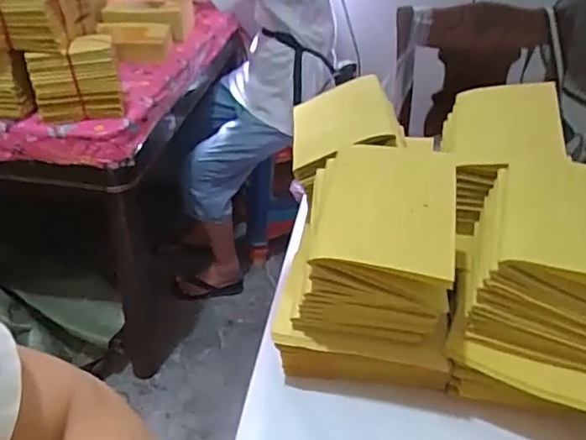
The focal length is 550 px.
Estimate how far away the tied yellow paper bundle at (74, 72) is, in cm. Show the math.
Edge pixels: (30, 82), (119, 63)
Physical size ≈ 18.5 cm
Size in pixels = √((119 - 30)² + (82 - 63)²) = 91 px
Depth = focal length · physical size / size in pixels = 550 · 18.5 / 91 = 111.8 cm
